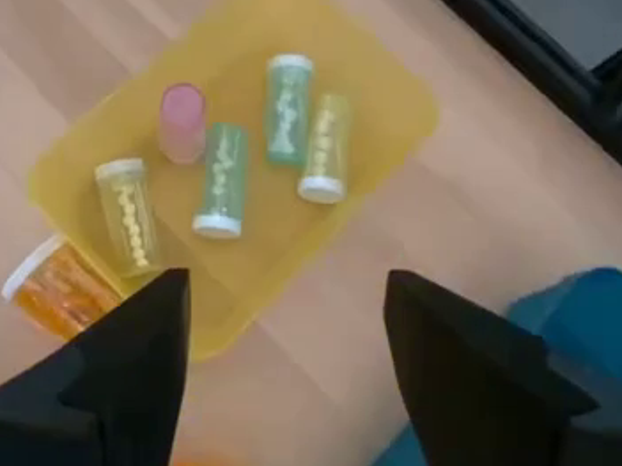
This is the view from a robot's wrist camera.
**Question:** How far into the scene is the surface at <360, 371>, counting from the camera?
**Answer:** Approx. 338 millimeters

**Question:** how far away is the surface at <275, 302> from the camera in this shot
**Answer:** Approx. 334 millimeters

**Question:** Give me the depth of the surface at <149, 351>.
**Answer:** Approx. 79 millimeters

